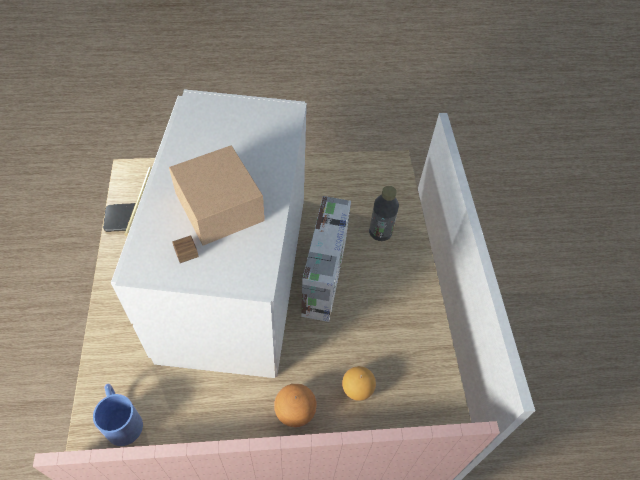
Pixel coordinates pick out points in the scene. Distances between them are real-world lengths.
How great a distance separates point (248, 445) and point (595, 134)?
7.618ft

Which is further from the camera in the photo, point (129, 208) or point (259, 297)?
point (129, 208)

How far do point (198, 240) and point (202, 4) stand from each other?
252.0 cm

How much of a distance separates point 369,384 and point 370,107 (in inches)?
72.24

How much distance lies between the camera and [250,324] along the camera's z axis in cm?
93.5

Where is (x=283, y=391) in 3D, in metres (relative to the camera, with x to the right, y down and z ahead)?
(-0.066, 0.274, 1.039)

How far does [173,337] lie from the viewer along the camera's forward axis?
100.8 centimetres

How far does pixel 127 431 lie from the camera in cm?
99.2

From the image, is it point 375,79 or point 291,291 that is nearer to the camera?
point 291,291

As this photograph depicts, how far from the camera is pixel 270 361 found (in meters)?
1.052

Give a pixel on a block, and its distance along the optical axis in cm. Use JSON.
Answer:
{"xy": [185, 249], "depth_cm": 88.7}

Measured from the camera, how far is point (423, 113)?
2658 millimetres

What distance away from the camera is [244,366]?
3.559ft

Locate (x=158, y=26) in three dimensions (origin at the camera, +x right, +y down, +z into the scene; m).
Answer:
(-0.827, -1.093, 2.944)

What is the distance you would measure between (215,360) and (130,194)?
0.506m

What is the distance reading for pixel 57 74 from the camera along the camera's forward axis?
106.52 inches

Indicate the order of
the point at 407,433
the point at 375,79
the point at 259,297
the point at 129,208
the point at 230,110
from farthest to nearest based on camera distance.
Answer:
1. the point at 375,79
2. the point at 129,208
3. the point at 230,110
4. the point at 407,433
5. the point at 259,297

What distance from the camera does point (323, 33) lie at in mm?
2968
